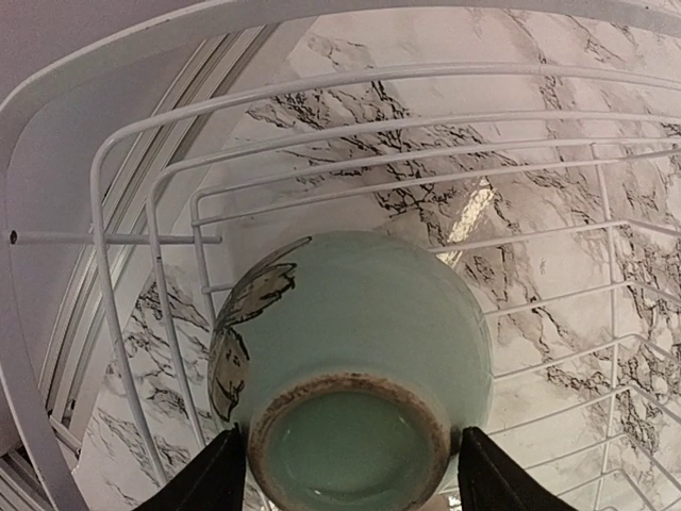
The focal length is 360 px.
Depth-wise, of the surface at (160, 411) and the surface at (490, 445), the nearer is the surface at (490, 445).
From the lens, the surface at (385, 482) is about 90 mm away.
The range from the camera to the surface at (630, 306) is 172 mm.
Between the surface at (271, 299) and the surface at (251, 126), the one lying at greater depth is the surface at (251, 126).
The depth of the surface at (359, 60) is 166 mm.
